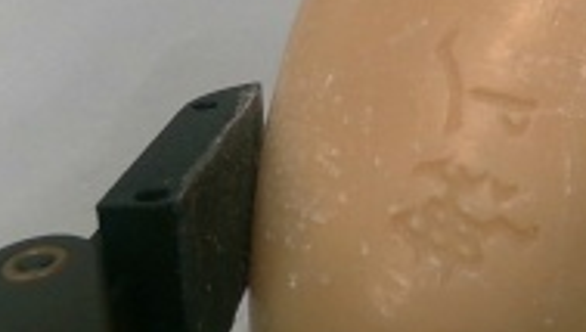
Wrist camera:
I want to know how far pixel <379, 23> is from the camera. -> Approx. 89 millimetres.
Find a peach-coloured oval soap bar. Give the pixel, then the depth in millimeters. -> <469, 197>, 77 millimetres
